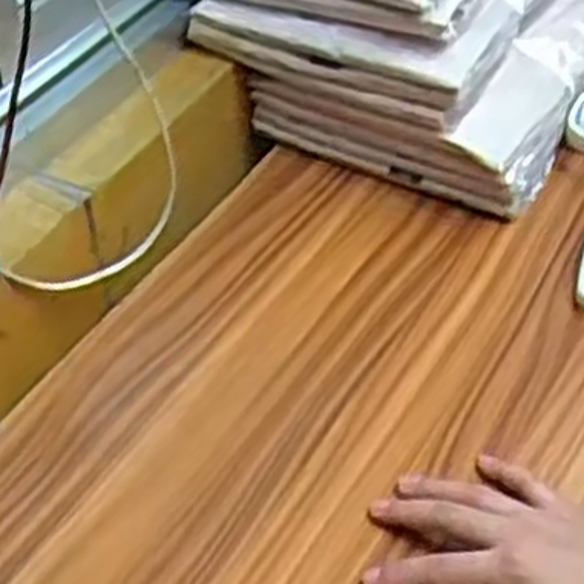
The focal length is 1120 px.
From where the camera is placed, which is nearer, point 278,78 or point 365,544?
point 365,544

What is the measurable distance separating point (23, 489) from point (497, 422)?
0.276 meters

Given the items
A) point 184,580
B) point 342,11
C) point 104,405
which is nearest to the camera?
point 184,580

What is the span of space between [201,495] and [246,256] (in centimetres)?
19.3

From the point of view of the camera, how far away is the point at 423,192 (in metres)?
0.808

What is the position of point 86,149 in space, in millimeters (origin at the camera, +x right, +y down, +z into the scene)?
(-142, -98, 761)

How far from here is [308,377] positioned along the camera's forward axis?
0.694 meters

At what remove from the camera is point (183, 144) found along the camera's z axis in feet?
2.611

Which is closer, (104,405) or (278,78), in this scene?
(104,405)

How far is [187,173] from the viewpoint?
0.803 m

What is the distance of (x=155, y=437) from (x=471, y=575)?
0.198 metres

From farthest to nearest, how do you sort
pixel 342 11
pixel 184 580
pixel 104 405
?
pixel 342 11, pixel 104 405, pixel 184 580

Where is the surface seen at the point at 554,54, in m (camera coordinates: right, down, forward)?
(0.196, -0.177, 0.827)

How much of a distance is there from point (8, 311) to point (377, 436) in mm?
238

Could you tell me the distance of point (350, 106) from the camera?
30.76 inches

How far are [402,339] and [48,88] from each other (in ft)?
0.933

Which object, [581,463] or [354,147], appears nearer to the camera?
[581,463]

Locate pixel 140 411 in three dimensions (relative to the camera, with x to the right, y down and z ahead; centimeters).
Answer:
(-9.1, 7.1, 67.2)

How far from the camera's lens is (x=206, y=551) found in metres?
0.615

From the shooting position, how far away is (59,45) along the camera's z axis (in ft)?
2.318

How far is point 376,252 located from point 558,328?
0.135 metres

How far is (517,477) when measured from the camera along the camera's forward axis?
2.041ft

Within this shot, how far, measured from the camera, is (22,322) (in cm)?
70.6
